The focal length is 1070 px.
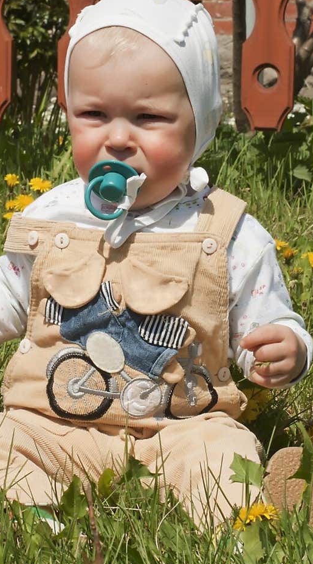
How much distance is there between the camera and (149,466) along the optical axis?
2.19m

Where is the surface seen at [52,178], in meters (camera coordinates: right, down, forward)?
(-0.38, -0.38, 3.89)

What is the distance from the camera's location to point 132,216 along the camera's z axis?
2315 millimetres

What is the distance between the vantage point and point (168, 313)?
222 cm

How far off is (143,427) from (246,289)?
1.23 ft

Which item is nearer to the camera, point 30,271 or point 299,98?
point 30,271

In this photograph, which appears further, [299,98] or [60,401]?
[299,98]

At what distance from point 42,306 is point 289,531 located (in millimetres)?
773

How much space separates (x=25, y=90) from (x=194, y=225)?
442cm

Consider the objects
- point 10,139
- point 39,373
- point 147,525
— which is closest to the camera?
point 147,525

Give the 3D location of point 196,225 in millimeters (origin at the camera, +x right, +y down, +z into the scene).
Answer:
(85, -121, 2309)

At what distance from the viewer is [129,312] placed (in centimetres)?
223

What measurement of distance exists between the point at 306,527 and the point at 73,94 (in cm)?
102

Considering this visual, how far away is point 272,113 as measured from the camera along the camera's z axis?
156 inches

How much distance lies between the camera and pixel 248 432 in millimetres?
2226

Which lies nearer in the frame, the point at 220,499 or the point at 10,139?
the point at 220,499

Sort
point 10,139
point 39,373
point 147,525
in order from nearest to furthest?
1. point 147,525
2. point 39,373
3. point 10,139

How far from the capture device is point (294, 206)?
3.86 metres

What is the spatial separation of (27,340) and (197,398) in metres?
0.39

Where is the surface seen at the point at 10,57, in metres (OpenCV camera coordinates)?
(-0.56, -0.86, 4.07)

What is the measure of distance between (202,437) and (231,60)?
659 centimetres

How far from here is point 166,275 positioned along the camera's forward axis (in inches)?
87.2

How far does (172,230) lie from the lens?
2306 mm
